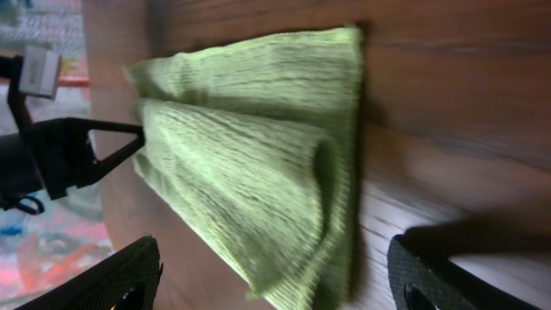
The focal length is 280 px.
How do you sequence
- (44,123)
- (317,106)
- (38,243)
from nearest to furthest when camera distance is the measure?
(317,106) < (44,123) < (38,243)

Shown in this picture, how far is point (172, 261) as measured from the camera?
1.040 ft

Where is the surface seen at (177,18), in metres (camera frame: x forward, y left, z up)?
(0.227, 0.080, 0.110)

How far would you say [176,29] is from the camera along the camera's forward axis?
229 millimetres

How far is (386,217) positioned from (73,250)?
1416 millimetres

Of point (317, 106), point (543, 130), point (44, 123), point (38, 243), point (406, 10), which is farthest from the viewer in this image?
point (38, 243)

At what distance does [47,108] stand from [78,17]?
318mm

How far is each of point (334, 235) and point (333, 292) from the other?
0.088 ft

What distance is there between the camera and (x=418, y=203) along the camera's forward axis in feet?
0.290

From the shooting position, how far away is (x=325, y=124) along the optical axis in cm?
11.3

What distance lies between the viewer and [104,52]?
1.730ft

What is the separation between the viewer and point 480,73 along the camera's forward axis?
2.82 inches

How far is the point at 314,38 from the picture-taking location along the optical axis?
0.113m

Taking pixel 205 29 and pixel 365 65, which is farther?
pixel 205 29

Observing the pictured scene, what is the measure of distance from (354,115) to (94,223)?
1.352 meters

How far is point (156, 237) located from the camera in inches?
14.19

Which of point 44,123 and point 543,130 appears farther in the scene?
point 44,123

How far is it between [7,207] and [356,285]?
0.952 feet

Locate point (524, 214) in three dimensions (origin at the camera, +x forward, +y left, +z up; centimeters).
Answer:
(6.8, -6.0, -1.4)

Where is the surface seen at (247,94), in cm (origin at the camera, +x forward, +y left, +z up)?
(15.1, 1.5, 3.2)

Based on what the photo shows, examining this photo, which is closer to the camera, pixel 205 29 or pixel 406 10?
pixel 406 10

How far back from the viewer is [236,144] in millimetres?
135
